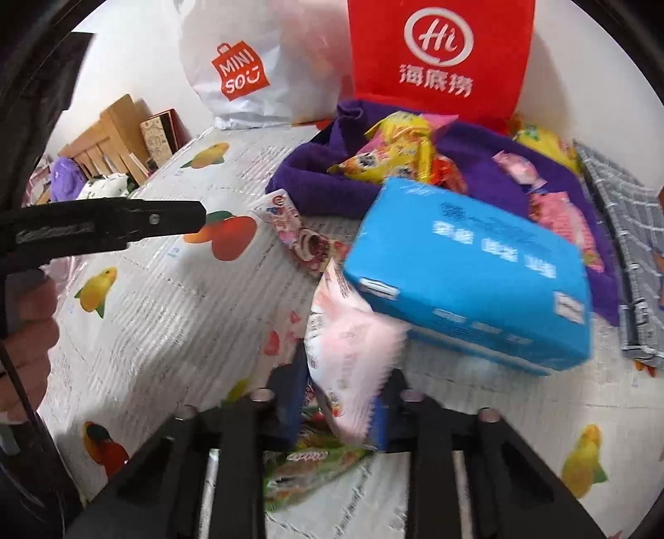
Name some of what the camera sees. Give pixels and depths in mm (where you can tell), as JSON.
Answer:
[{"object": "blue tissue pack", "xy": [469, 278], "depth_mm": 110}, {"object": "green snack packet", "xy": [306, 464]}, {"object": "pale pink snack packet", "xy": [349, 344], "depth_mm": 89}]

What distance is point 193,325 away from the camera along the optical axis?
168mm

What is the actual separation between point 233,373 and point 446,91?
14.84 inches

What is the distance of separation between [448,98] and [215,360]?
378 millimetres

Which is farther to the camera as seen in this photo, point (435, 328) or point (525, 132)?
point (525, 132)

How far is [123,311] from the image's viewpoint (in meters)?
0.177

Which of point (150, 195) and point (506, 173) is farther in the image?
point (150, 195)

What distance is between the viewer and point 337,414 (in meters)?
0.088

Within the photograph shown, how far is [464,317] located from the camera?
0.352 ft

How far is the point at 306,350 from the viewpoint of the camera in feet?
0.323

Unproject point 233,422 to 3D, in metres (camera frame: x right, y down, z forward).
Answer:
(-0.031, 0.042, 0.063)

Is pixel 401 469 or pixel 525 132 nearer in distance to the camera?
pixel 401 469

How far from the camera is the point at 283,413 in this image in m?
0.074

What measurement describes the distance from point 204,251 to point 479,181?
0.288 meters

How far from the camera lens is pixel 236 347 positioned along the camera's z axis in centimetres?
15.9

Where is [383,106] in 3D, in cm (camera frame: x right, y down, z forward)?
(6.3, -24.1, 28.6)

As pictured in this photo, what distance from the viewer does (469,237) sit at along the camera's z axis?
0.121m

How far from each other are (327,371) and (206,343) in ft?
0.372
